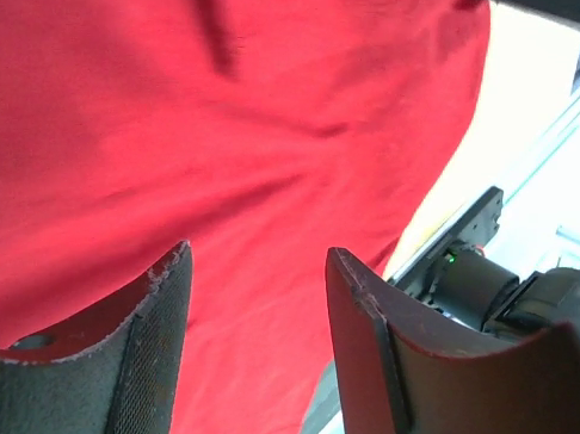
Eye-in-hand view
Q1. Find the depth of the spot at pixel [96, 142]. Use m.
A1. 0.169m

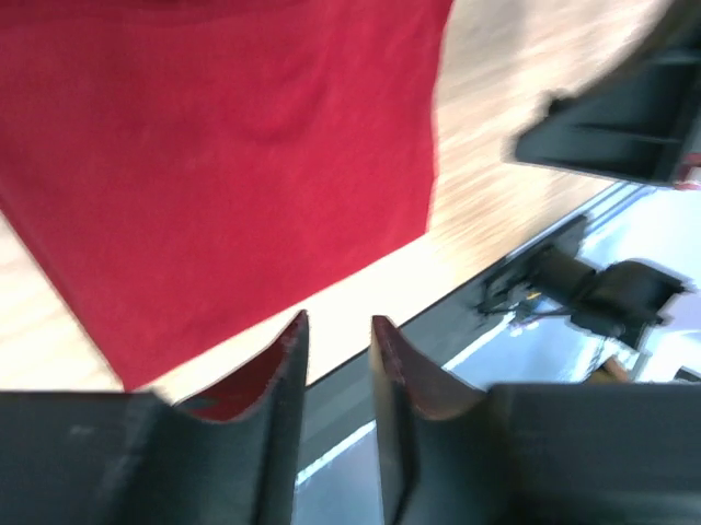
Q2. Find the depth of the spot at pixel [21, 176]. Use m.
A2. 0.174m

